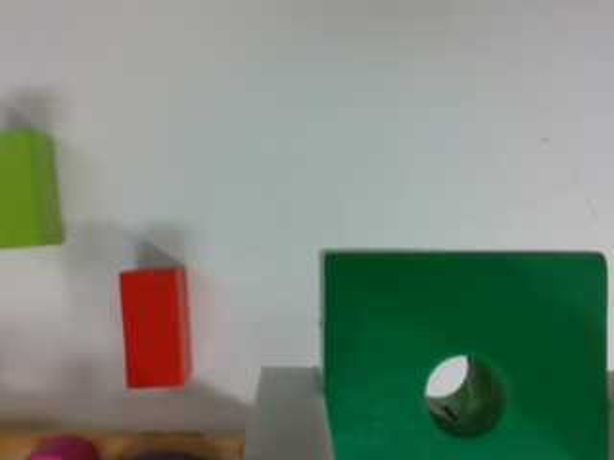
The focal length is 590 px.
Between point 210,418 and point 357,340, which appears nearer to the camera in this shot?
point 357,340

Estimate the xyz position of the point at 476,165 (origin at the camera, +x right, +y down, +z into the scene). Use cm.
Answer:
(9.3, -3.5, 32.6)

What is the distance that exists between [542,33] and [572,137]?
59mm

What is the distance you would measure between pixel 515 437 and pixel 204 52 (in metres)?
0.27

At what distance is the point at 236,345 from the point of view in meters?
0.33

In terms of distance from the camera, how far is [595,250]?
1.074 feet

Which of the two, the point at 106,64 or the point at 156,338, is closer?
the point at 156,338

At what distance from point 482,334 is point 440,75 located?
240mm

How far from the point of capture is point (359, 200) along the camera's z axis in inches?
12.84

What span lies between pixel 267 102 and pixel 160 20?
0.240 feet

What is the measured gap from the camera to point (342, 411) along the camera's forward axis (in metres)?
0.11

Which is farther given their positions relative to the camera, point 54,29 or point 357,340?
point 54,29

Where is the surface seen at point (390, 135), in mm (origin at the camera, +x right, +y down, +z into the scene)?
(46, -52, 325)

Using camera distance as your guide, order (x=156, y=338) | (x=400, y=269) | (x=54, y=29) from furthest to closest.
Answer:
(x=54, y=29) > (x=156, y=338) > (x=400, y=269)

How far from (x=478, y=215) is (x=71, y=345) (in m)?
0.24

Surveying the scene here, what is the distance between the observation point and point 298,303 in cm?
32.7

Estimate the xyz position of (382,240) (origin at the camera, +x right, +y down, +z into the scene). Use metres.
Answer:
(0.042, 0.007, 0.327)

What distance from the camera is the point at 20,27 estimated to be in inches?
12.72

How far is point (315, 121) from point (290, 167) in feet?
0.10

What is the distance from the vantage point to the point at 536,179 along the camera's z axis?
12.84 inches

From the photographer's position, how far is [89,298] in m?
0.33

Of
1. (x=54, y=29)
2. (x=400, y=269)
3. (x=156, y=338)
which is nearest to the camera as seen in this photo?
(x=400, y=269)

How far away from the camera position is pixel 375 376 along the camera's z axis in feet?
0.37
